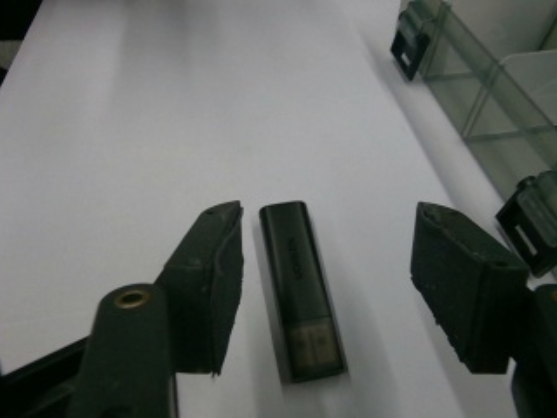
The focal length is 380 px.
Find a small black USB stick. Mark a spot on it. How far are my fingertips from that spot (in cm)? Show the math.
Where the fingertips would meet: pixel (326, 230), depth ≈ 11.2 cm
Small black USB stick: pixel (301, 288), depth ≈ 12.4 cm
Forward = object depth - fingertip depth = 12.4 - 11.2 = 1.2 cm
Right of the fingertips ≈ -0.7 cm
Down from the fingertips ≈ 2.0 cm
Total distance = √(forward² + right² + down²) = √(1.2² + (-0.7)² + 2.0²) = 2.4 cm
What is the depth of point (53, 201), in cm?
15.4
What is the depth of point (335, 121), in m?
0.19
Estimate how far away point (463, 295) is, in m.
0.07
